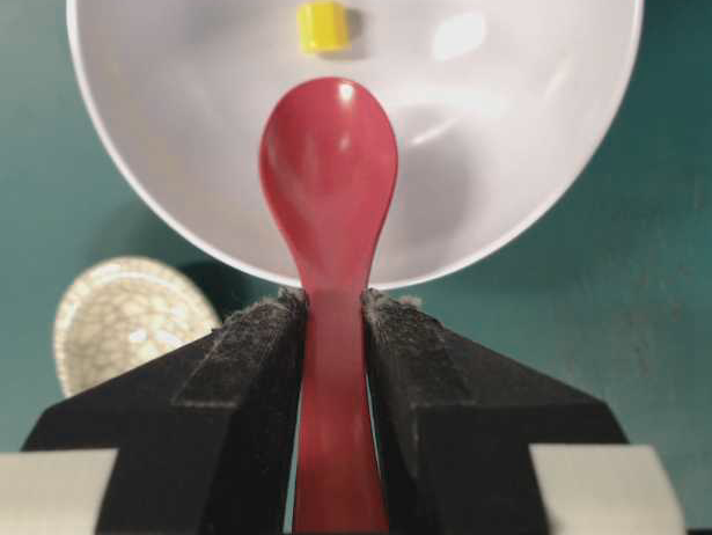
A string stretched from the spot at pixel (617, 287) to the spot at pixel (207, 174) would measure 6in.
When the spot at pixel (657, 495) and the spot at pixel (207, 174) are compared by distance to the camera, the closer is the spot at pixel (657, 495).
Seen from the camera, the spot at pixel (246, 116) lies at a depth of 10in.
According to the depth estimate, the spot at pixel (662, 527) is 3in from the camera.
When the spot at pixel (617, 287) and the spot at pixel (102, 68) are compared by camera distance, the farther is the spot at pixel (617, 287).
